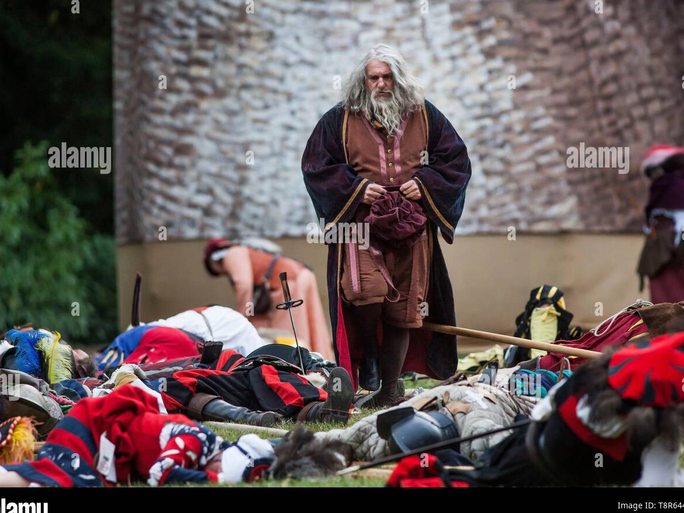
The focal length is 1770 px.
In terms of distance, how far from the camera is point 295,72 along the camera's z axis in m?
17.8

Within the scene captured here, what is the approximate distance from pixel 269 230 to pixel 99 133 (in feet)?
32.0

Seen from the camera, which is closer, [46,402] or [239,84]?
[46,402]

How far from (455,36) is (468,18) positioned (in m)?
0.23

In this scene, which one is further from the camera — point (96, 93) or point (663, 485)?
point (96, 93)

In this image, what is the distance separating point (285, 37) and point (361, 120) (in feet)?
28.9

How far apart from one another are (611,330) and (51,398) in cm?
271

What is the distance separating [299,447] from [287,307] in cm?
311

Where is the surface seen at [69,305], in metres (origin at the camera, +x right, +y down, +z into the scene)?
(-3.51, 0.63, 22.82)

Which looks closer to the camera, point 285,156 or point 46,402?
point 46,402

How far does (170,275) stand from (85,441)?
12.5m

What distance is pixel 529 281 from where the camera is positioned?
17.5 meters

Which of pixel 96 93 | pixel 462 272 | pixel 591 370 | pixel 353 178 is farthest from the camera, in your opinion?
pixel 96 93

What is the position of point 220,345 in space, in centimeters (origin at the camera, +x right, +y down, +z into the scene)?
(-67, 49, 978)

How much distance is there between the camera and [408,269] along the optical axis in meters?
9.05

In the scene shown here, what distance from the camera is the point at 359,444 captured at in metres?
6.68

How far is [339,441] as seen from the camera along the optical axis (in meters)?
6.23

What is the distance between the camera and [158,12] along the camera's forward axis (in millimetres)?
18440

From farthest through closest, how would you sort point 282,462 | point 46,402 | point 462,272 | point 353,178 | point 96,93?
point 96,93
point 462,272
point 353,178
point 46,402
point 282,462

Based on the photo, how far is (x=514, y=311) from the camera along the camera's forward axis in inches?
685

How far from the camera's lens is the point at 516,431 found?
18.8ft

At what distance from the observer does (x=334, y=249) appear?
9.13 meters

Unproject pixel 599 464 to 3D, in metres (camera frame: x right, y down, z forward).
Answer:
(0.75, 0.60, 5.15)
